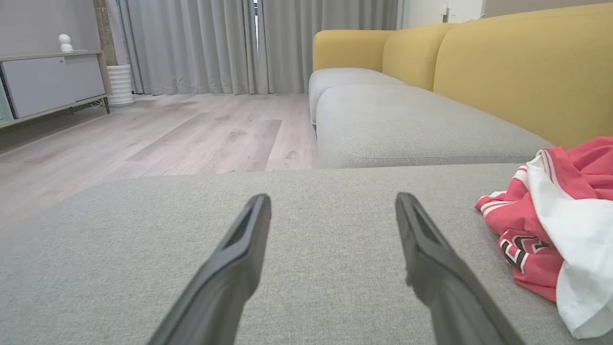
**Question:** How much more distant from the viewpoint is the surface at (x=204, y=115) than the surface at (x=0, y=67), in centimetres?
**Answer:** about 88.1 cm

**Question:** Is it more than 33 cm from the camera to the garment seen at (x=598, y=236)?
**Answer:** no

**Question:** The surface at (x=575, y=184) nearer to the lens than the surface at (x=0, y=327)?
**Answer:** no

**Question:** If I'm looking through this camera, how far away is the surface at (x=48, y=61), in centimetres?
**Answer:** about 209.1 cm

**Question:** Compared to the surface at (x=504, y=256), how much farther from the lens is the surface at (x=149, y=56), in centimetres?
**Answer:** about 329.9 cm

**Question:** Compute the norm of the vector from the garment seen at (x=598, y=236) to the surface at (x=575, y=184). Measure in centimetres.
**Answer:** about 8.6 cm

**Question:** What distance separates the surface at (x=504, y=256) from the surface at (x=0, y=327), in centimetres?
**Answer:** about 40.8 cm

